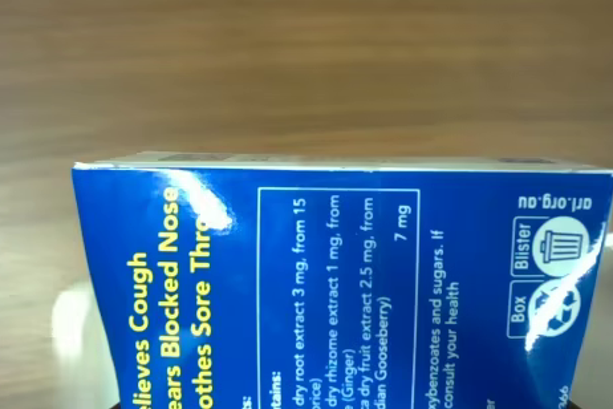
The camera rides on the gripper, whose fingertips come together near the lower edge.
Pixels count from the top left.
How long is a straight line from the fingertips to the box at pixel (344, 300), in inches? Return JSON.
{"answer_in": 1.5}
